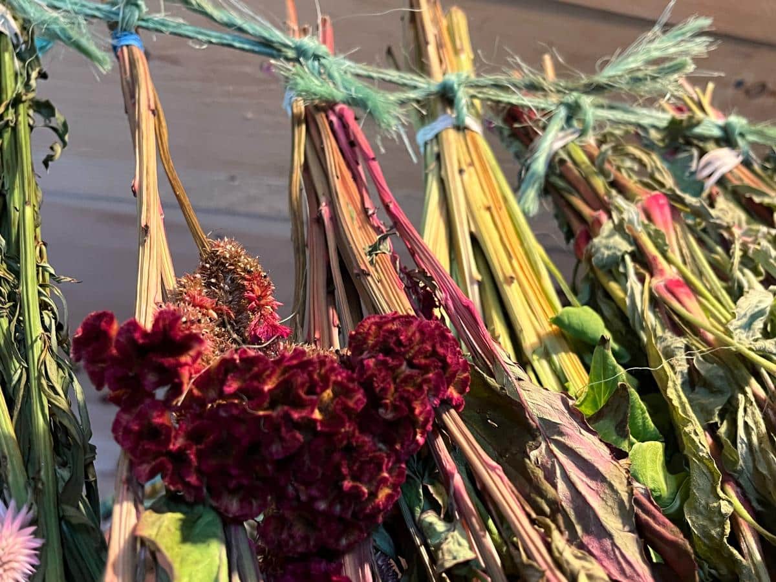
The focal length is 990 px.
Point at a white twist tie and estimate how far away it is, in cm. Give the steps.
Location: (443, 125)
Opposite edges: (415, 135), (478, 121)
Apparent span = sqrt((478 - 415)^2 + (135 - 121)^2) = 65 px
Physical span ≈ 3.2 cm
Depth = focal length * physical span / apparent span = 990 * 3.2 / 65 = 48.7 cm
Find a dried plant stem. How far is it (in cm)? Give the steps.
Location: (298, 213)
Opposite edges: (295, 99), (298, 339)
Apparent span = sqrt((298 - 295)^2 + (339 - 99)^2) = 240 px
Physical span ≈ 10.1 cm
Depth = focal length * physical span / apparent span = 990 * 10.1 / 240 = 41.7 cm
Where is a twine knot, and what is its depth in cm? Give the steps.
Location: (455, 96)
Opposite edges: (449, 73), (464, 127)
Apparent span = sqrt((464 - 449)^2 + (127 - 73)^2) = 56 px
Physical span ≈ 2.8 cm
Depth = focal length * physical span / apparent span = 990 * 2.8 / 56 = 49.5 cm
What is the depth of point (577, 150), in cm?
52.7
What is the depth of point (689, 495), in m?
0.361
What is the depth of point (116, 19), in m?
0.418
